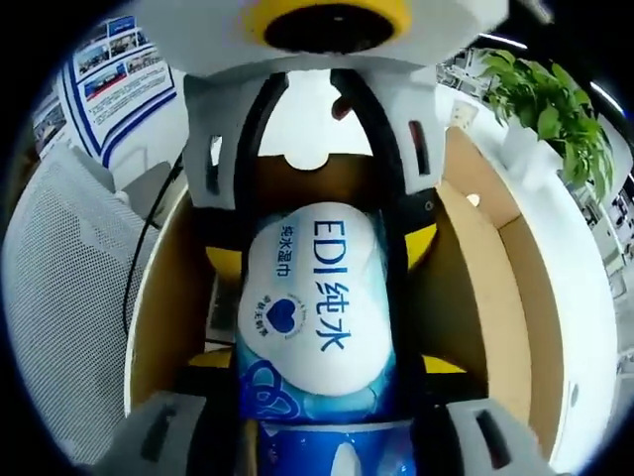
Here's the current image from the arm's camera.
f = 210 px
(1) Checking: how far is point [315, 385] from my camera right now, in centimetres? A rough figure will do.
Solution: 8cm
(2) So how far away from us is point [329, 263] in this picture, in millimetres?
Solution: 109mm
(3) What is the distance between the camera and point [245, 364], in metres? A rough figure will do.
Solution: 0.09m
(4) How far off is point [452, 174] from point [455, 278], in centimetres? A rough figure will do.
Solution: 9cm
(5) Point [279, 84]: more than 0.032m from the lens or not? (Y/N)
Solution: Y
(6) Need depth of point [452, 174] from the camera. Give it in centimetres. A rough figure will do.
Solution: 13cm
